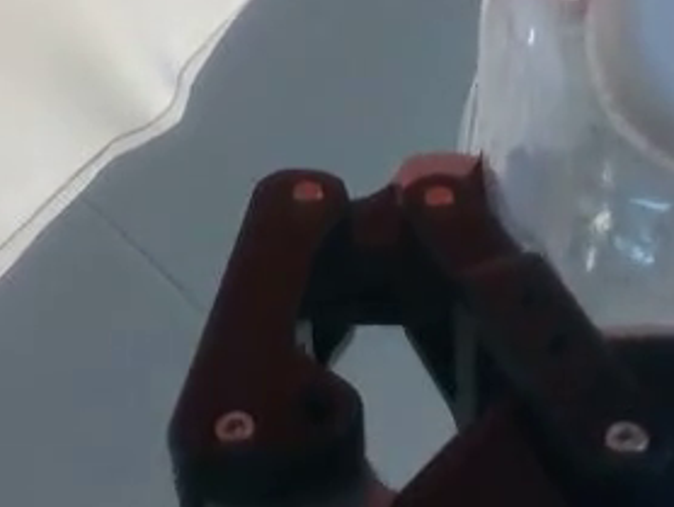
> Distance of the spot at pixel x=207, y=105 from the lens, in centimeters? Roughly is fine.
approx. 123 centimeters
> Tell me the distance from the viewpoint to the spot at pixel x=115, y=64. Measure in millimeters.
approx. 584 millimeters
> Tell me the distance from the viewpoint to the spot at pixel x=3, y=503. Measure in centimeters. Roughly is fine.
approx. 119 centimeters
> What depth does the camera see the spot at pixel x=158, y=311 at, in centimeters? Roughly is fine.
approx. 120 centimeters
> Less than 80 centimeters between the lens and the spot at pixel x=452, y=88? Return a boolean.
false
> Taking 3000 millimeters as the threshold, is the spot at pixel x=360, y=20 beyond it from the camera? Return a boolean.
false
